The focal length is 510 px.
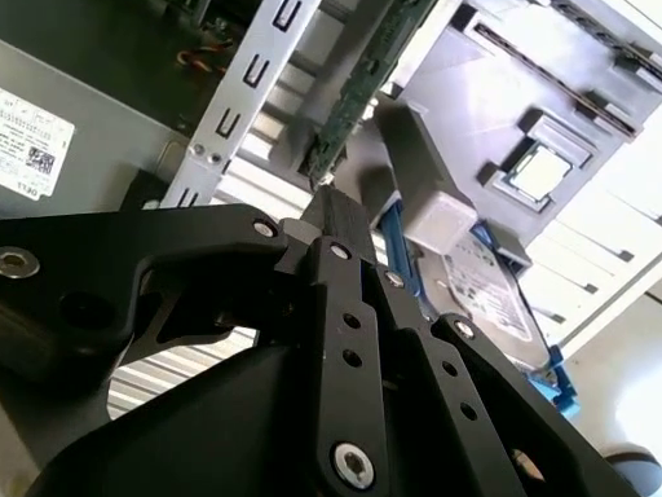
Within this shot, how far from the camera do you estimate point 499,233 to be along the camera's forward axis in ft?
1.29

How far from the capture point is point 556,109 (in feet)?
1.17

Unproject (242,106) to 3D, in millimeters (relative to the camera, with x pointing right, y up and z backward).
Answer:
(-32, 51, -181)

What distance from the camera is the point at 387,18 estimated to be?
11.70 inches

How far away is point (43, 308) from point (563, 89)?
358 mm

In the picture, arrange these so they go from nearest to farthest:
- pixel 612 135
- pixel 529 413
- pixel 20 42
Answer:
pixel 529 413
pixel 20 42
pixel 612 135

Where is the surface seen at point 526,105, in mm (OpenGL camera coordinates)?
(135, 99, -353)

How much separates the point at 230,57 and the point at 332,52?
8.4cm

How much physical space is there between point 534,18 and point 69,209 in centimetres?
29.4

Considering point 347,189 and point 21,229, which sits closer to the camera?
point 21,229

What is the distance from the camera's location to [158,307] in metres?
0.10

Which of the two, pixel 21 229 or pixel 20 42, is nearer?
pixel 21 229

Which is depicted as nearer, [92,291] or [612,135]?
[92,291]

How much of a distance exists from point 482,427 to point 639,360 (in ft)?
6.23

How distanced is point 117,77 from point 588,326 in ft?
1.47

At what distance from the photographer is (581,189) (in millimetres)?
392

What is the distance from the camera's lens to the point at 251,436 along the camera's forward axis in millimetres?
68

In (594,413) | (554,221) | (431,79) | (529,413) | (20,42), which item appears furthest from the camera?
(594,413)

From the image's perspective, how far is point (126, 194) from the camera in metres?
0.20

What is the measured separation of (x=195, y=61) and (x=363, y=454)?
245 millimetres

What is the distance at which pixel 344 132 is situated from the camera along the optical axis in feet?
0.94

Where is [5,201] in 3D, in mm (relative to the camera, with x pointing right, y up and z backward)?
(-142, 21, -217)

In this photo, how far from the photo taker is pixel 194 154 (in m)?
0.19
